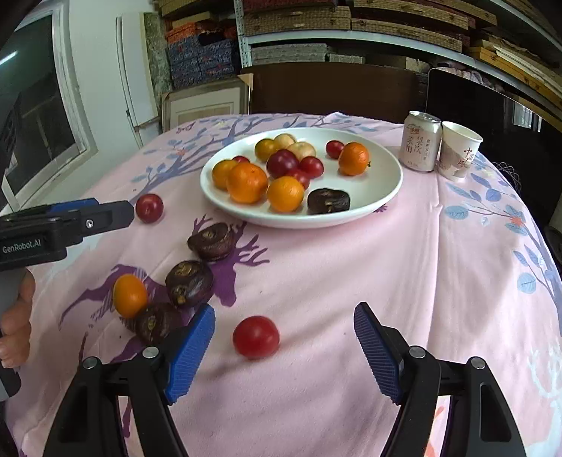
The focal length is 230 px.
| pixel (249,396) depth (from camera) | 0.120 m |
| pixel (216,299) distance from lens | 0.179 m |
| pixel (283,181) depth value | 0.227 m |
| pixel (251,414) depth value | 0.111 m |
